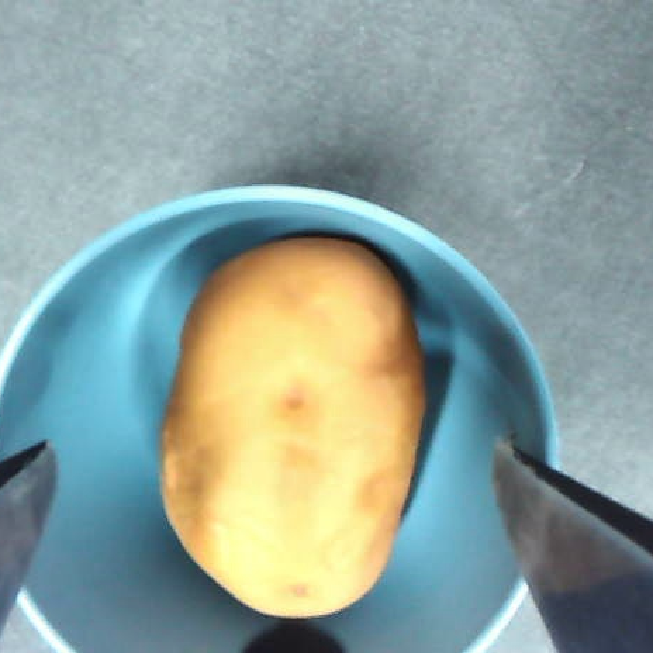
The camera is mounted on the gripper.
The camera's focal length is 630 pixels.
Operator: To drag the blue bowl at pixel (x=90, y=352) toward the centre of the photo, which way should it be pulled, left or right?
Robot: right
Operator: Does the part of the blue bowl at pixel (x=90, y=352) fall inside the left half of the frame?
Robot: yes
